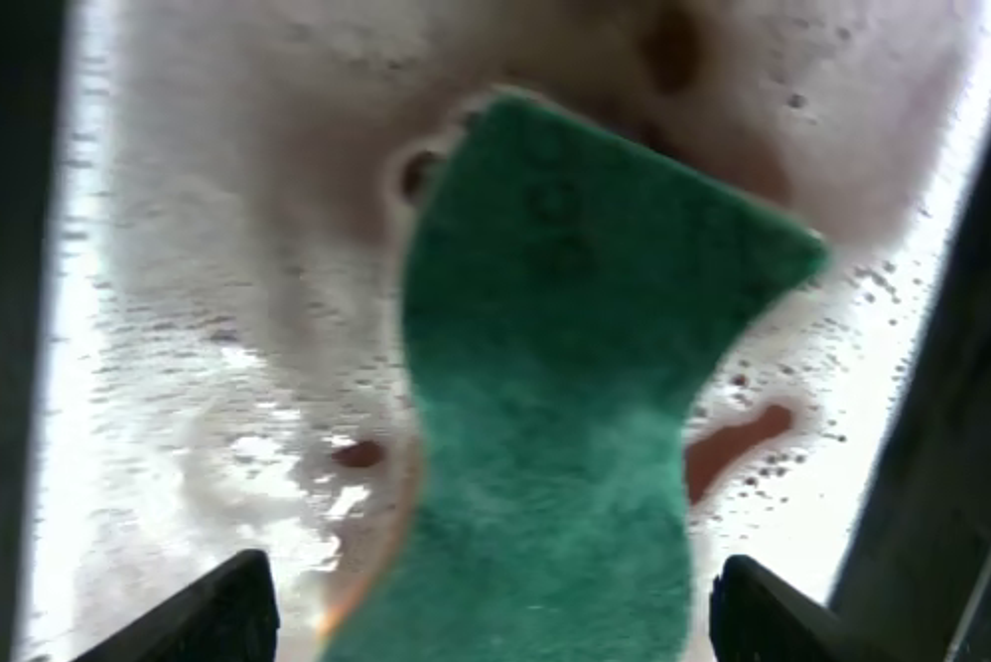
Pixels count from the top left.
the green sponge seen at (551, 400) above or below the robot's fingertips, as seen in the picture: Above.
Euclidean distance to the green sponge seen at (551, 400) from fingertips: 3 centimeters.
